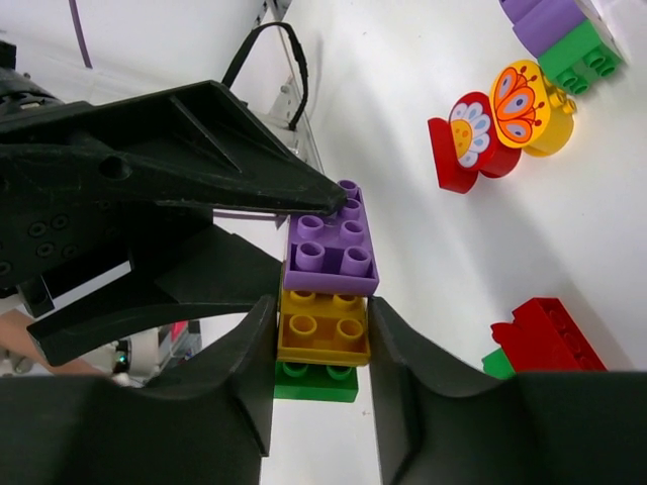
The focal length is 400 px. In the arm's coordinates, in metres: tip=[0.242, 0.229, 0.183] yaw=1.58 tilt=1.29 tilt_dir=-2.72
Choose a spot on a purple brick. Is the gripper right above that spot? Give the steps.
Purple brick: pixel (331, 260)
Going straight down, the gripper lands at: (548, 314)
Offset right in the image: about 0.010 m (measured parallel to the ground, though from here the point appears left of the landing spot)
Offset up in the image: about 0.015 m
Image right, in the arm's axes = (cos(yaw), sin(yaw)) = (cos(1.58), sin(1.58)) = (-0.009, 1.000)
Image up, in the arm's axes = (-sin(yaw), cos(yaw)) = (-1.000, -0.009)
Move = offset right * image right + offset up * image up = 0.010 * (-0.009, 1.000) + 0.015 * (-1.000, -0.009) = (-0.015, 0.010) m
New position = tip + move = (0.242, 0.229) + (-0.015, 0.010) = (0.227, 0.239) m
Distance to move = sqrt((-0.015)^2 + 0.010^2) = 0.018 m
Lined up (within 0.02 m)? 0.018 < 0.02, so yes
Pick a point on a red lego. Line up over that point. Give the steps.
Red lego: pixel (542, 341)
Going straight down, the gripper lands at: (548, 314)
Offset right in the image: about -0.004 m
Offset up in the image: about -0.015 m
Image right, in the arm's axes = (cos(yaw), sin(yaw)) = (cos(1.58), sin(1.58)) = (-0.009, 1.000)
Image up, in the arm's axes = (-sin(yaw), cos(yaw)) = (-1.000, -0.009)
Move = offset right * image right + offset up * image up = -0.004 * (-0.009, 1.000) + (-0.015) * (-1.000, -0.009) = (0.015, -0.004) m
New position = tip + move = (0.242, 0.229) + (0.015, -0.004) = (0.257, 0.225) m
Distance to move = sqrt(0.015^2 + (-0.004)^2) = 0.016 m
Lined up already (within 0.02 m)? 0.016 < 0.02, so yes
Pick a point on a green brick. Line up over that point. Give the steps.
Green brick: pixel (584, 56)
Going straight down, the gripper lands at: (548, 314)
Offset right in the image: about 0.050 m
Offset up in the image: about 0.144 m
Image right, in the arm's axes = (cos(yaw), sin(yaw)) = (cos(1.58), sin(1.58)) = (-0.009, 1.000)
Image up, in the arm's axes = (-sin(yaw), cos(yaw)) = (-1.000, -0.009)
Move = offset right * image right + offset up * image up = 0.050 * (-0.009, 1.000) + 0.144 * (-1.000, -0.009) = (-0.144, 0.049) m
New position = tip + move = (0.242, 0.229) + (-0.144, 0.049) = (0.098, 0.278) m
Distance to move = sqrt((-0.144)^2 + 0.049^2) = 0.152 m
Lined up already (within 0.02 m)? 0.152 >= 0.02, so no
